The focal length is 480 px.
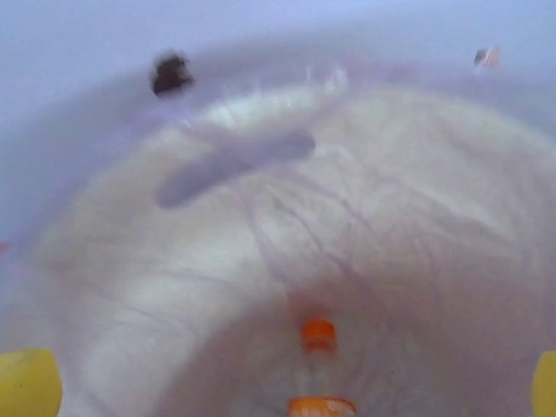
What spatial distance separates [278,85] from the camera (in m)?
0.227

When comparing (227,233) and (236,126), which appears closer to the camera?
(236,126)

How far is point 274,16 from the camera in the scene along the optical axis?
1.126 feet

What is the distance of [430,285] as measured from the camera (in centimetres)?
32.6

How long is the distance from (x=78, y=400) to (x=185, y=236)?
0.322 ft

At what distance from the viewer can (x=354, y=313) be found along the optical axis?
0.422 metres

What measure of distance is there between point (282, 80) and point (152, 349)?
18.2 cm

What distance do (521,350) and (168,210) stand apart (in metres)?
0.211

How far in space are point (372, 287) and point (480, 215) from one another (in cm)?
14.9

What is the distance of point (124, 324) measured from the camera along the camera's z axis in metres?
0.266

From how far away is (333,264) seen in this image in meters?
0.356

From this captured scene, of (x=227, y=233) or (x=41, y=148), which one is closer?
(x=227, y=233)

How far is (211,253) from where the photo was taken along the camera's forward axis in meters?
0.301

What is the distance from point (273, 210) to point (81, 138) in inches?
6.85

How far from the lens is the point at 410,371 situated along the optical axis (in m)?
0.415

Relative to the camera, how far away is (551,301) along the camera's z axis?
225 millimetres

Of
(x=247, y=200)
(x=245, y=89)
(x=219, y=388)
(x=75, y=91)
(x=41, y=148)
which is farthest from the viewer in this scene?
(x=219, y=388)

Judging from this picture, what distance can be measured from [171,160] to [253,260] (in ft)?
0.392

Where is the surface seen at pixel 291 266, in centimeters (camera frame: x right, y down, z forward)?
(1.0, 4.2, 35.2)

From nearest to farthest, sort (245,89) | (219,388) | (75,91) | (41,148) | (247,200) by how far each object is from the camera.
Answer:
1. (245,89)
2. (247,200)
3. (75,91)
4. (41,148)
5. (219,388)

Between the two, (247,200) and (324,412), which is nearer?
(247,200)

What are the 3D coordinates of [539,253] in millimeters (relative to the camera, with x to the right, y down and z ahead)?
(123, 21, 220)

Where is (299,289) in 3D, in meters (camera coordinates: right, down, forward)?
(0.017, 0.064, 0.382)
